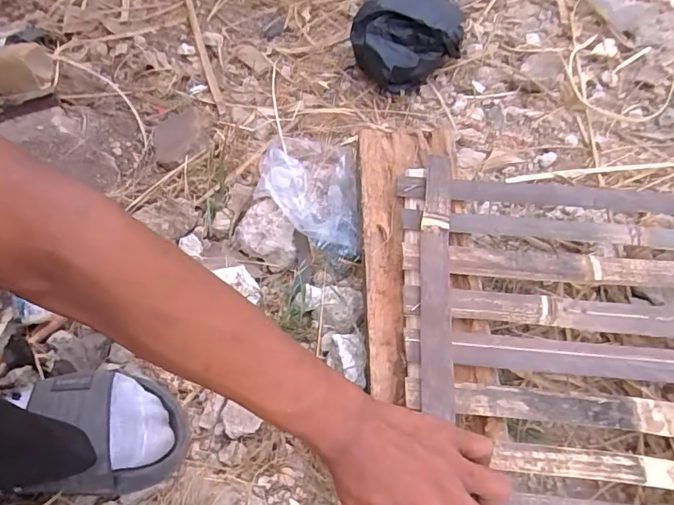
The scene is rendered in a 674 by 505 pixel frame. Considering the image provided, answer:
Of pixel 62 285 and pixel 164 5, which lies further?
pixel 164 5

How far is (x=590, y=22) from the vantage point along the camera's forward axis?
2.794 ft

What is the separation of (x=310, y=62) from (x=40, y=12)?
636 mm

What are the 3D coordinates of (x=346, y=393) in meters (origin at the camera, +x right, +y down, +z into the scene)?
(0.007, 0.100, 0.345)

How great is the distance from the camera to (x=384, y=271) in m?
0.493

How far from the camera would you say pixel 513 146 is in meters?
0.670

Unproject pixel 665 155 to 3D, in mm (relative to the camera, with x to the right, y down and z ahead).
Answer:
(428, -127, 657)

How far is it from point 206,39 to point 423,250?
2.079ft

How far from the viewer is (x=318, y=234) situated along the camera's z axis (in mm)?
528

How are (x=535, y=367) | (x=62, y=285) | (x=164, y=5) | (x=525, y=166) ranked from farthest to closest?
1. (x=164, y=5)
2. (x=525, y=166)
3. (x=535, y=367)
4. (x=62, y=285)

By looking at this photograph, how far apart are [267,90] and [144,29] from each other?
347mm

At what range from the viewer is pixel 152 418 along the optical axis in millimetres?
434

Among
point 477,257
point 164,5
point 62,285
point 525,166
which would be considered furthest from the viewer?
point 164,5

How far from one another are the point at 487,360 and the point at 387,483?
0.151 meters

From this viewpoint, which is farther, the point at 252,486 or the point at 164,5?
the point at 164,5

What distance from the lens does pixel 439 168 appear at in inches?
20.37

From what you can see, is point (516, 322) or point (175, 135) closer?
point (516, 322)

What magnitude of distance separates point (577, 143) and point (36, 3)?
109.3cm

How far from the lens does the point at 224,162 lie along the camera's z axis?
0.638 m

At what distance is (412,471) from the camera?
1.098 feet

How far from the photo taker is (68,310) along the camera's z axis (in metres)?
0.256

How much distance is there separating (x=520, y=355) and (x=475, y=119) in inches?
15.59

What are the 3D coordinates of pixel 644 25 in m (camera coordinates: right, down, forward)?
(0.500, -0.370, 0.819)
